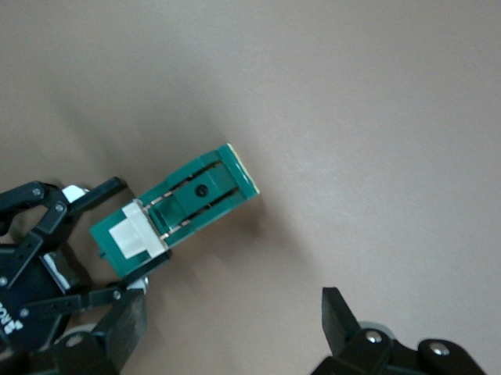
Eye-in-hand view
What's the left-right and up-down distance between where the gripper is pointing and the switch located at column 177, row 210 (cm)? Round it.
4 cm left / 4 cm up

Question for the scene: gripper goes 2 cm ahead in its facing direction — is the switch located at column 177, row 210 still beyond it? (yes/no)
yes

